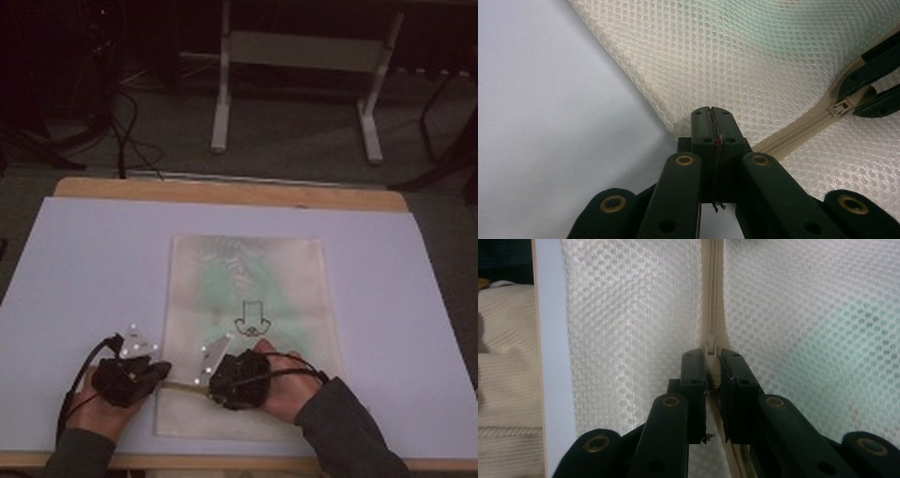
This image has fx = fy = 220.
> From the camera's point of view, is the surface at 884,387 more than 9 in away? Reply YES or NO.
NO
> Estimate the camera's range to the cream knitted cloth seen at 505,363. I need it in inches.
6.8 in
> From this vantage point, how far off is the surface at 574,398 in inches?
4.4 in
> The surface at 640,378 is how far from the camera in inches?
4.5 in
